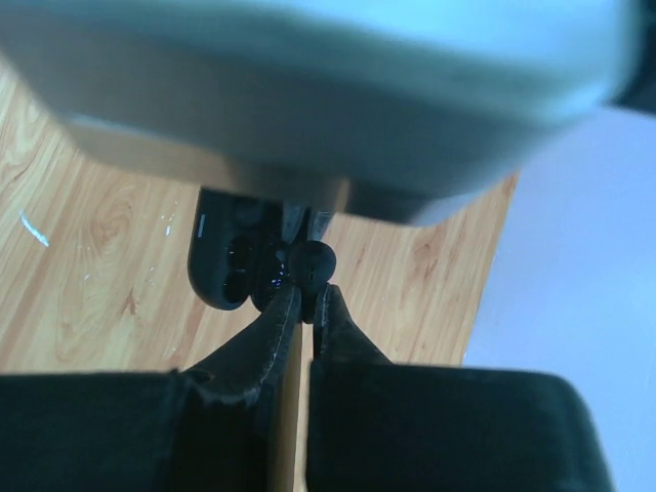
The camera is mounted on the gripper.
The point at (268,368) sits 0.079 metres from the camera.
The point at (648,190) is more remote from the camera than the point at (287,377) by 0.483 metres.
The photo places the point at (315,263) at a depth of 0.142 metres.
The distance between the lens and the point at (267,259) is 0.190 metres.
